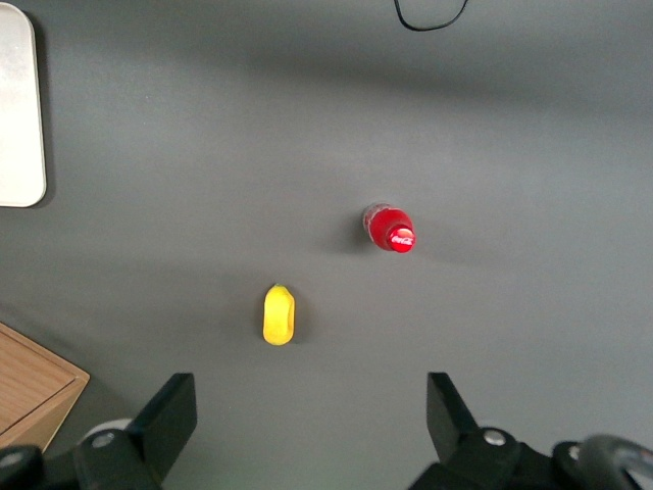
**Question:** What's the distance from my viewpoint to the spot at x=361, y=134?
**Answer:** 576 mm

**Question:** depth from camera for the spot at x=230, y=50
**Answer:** 543 mm

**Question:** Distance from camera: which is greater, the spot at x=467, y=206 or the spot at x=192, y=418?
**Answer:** The spot at x=467, y=206

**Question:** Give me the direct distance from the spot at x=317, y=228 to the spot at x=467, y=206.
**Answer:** 226 mm

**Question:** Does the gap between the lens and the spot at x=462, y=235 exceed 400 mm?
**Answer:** Yes

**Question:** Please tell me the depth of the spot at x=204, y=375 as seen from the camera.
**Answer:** 646 mm

